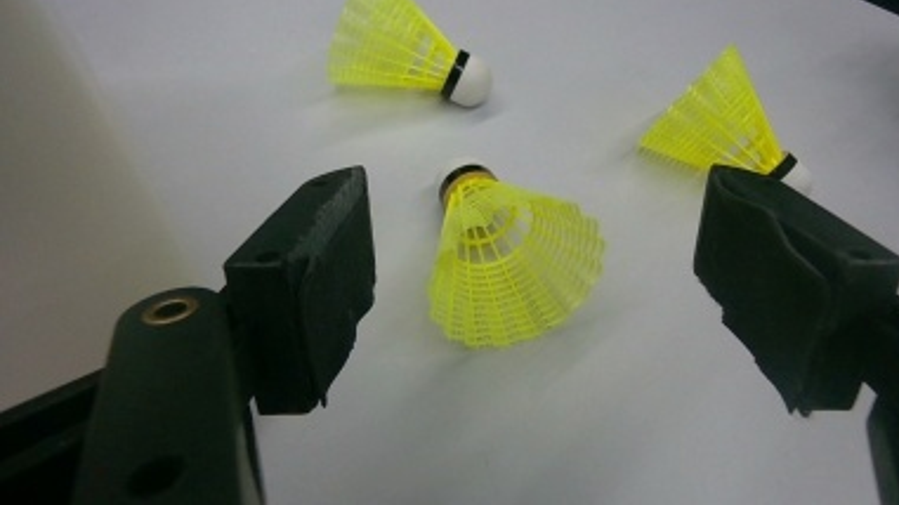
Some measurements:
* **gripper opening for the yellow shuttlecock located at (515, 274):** 6.0 centimetres
